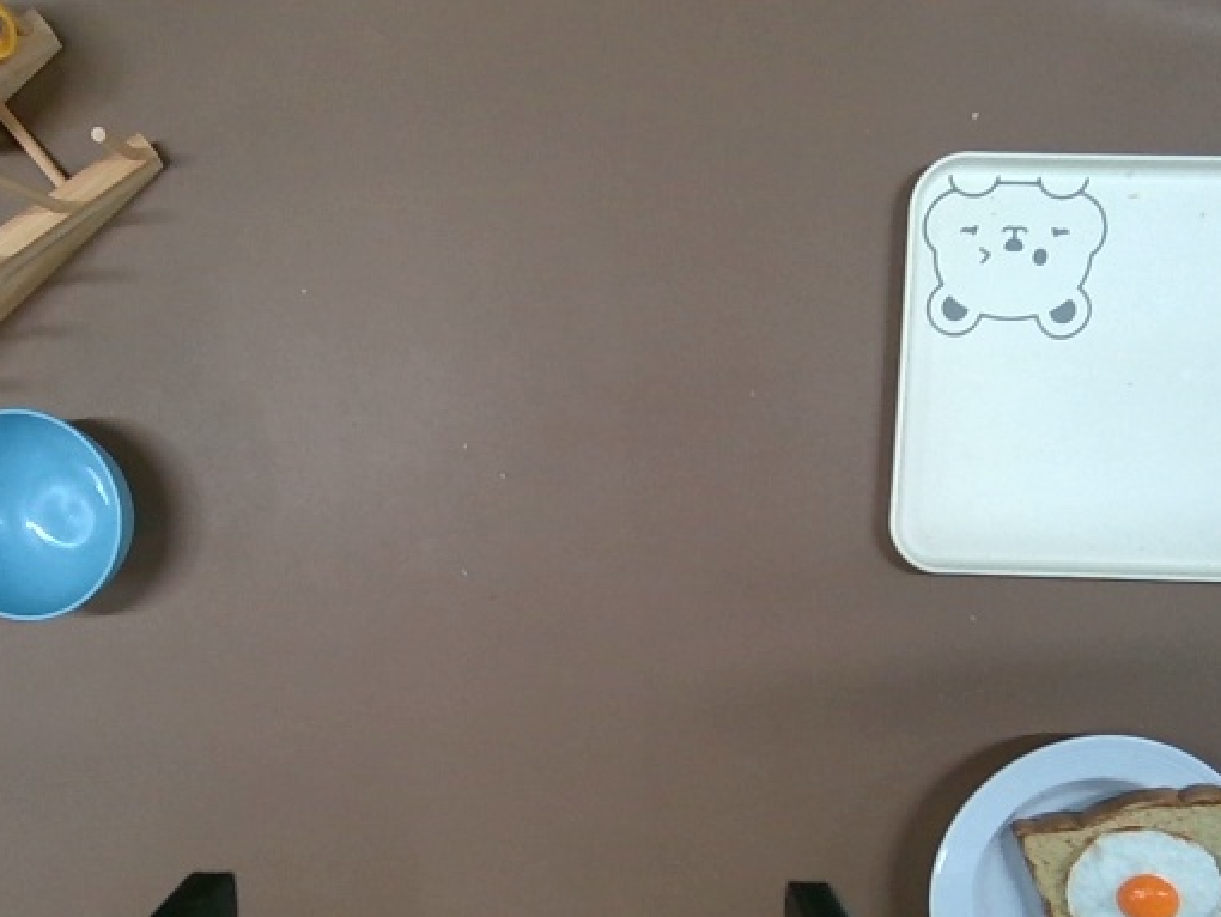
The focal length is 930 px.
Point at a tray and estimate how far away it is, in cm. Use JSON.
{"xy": [1114, 362], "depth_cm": 60.0}
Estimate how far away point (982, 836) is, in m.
0.602
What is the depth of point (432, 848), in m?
0.657
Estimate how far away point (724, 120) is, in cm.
59.8
